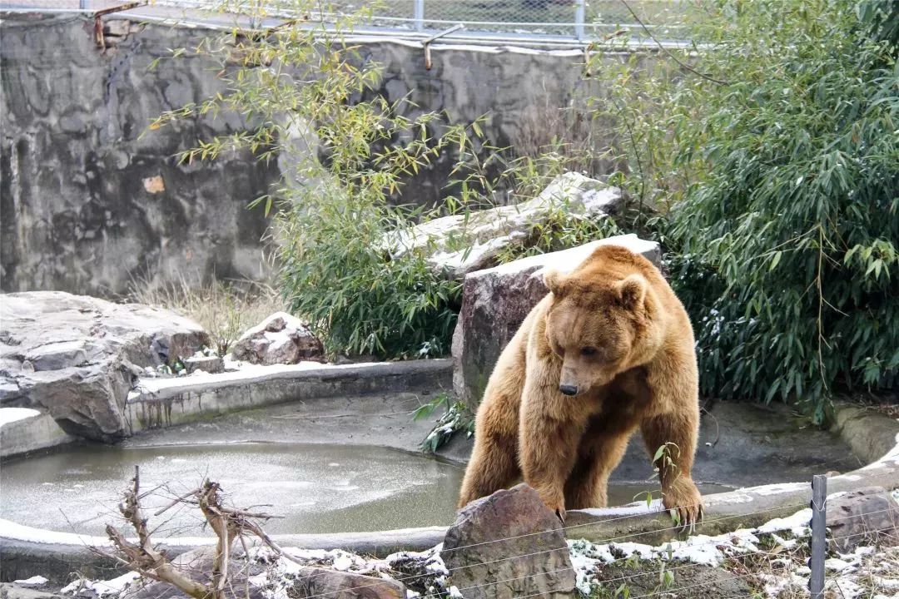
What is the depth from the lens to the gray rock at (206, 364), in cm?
1646.9
